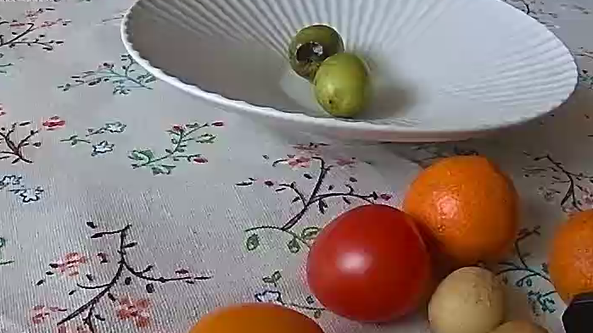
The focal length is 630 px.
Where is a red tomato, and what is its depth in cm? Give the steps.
Pixel: (370, 262)
Endpoints: (306, 263), (429, 263)
Size in the image = 429 − 306 = 123 px
Physical size ≈ 3.6 cm
Depth = focal length × physical size ÷ size in the image = 630 × 3.6 ÷ 123 = 18.4 cm
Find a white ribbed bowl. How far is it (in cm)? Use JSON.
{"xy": [460, 63], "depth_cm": 30.1}
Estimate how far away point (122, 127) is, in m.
0.274
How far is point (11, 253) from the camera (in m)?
0.203
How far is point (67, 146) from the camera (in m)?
0.259
